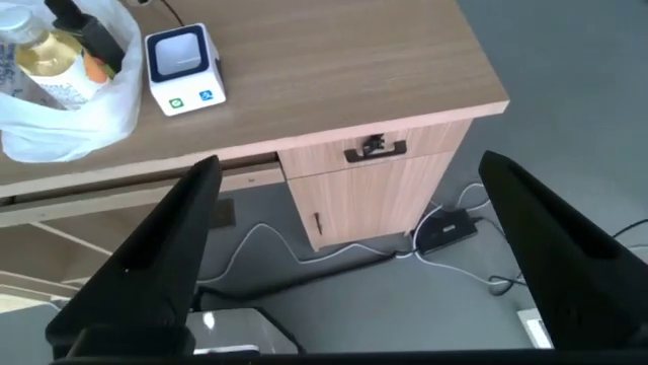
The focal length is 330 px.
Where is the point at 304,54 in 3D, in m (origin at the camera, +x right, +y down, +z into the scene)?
(-0.032, -0.217, 0.567)

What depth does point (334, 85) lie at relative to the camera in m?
0.53

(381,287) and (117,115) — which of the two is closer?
(117,115)

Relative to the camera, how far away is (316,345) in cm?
109.7

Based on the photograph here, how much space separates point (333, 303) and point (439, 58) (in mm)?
880

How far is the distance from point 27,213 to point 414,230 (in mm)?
1086

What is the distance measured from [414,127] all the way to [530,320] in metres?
0.96

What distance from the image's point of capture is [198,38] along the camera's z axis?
50.3 centimetres

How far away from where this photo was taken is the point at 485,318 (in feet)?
3.67

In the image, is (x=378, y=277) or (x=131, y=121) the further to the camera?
(x=378, y=277)

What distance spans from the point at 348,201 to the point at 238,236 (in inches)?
21.18

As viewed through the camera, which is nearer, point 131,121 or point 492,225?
point 131,121

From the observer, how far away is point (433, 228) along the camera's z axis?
4.023 ft

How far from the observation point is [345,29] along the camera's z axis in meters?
0.59

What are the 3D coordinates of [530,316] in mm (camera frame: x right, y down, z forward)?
(699, 460, 1106)

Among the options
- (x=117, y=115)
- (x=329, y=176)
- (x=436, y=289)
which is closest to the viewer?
(x=117, y=115)

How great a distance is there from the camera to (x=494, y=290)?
1150mm

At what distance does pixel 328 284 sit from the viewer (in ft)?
3.82

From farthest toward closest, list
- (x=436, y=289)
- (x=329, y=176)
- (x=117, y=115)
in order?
(x=436, y=289) → (x=329, y=176) → (x=117, y=115)

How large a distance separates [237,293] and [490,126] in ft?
4.03

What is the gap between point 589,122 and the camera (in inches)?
56.15

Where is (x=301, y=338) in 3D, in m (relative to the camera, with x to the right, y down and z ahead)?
(-0.072, 0.526, 1.100)

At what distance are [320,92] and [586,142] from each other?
4.615ft
